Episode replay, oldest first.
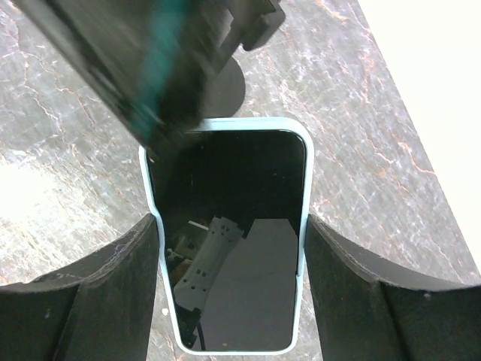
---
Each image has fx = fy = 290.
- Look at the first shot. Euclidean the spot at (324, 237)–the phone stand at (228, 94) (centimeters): 32.0
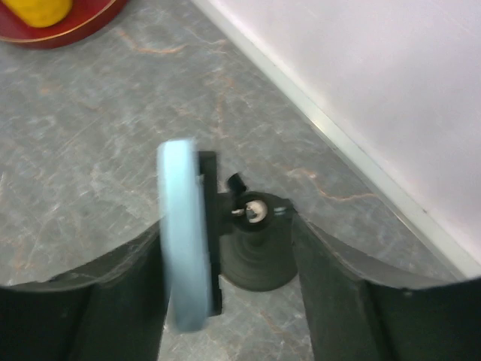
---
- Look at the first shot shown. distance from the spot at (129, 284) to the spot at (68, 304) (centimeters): 3.5
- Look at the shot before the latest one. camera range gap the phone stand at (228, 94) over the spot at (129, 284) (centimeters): 30.0
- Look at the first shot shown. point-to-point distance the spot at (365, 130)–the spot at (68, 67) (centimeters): 45.5
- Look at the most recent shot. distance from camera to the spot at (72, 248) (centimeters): 36.5
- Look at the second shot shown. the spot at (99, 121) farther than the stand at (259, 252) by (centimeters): 9.2
